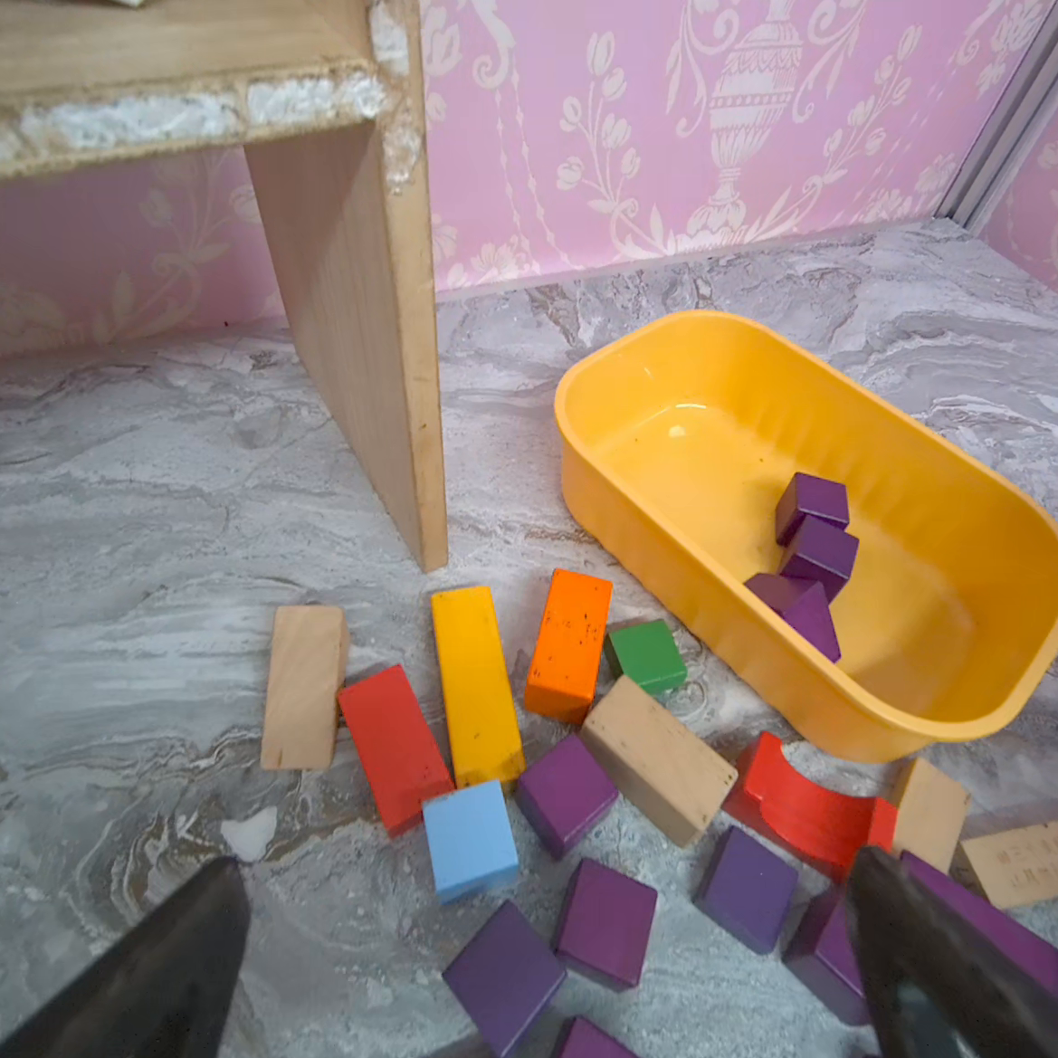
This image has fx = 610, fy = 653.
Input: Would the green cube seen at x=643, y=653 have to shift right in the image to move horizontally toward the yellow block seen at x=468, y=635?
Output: no
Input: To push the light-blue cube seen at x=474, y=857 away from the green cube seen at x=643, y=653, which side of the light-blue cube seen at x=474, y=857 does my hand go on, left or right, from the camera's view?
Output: right
